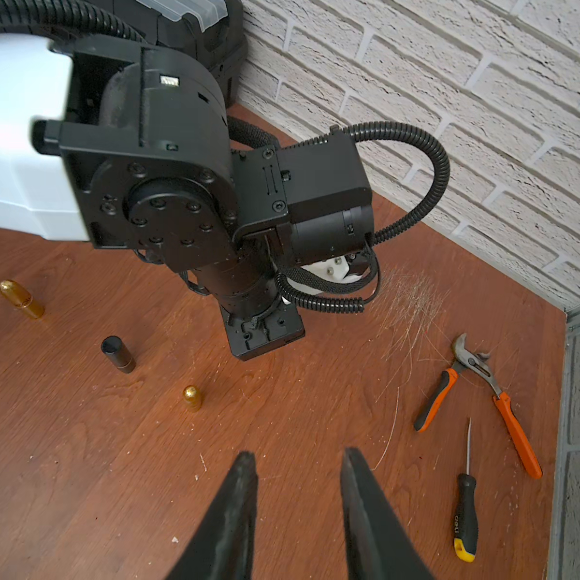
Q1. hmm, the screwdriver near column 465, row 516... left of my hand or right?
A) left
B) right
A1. B

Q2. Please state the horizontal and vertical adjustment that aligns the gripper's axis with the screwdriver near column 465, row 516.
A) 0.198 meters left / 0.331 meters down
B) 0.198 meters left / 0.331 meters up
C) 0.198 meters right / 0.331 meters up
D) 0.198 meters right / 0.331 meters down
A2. D

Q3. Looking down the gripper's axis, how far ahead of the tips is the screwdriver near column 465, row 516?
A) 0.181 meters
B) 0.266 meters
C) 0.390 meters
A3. A

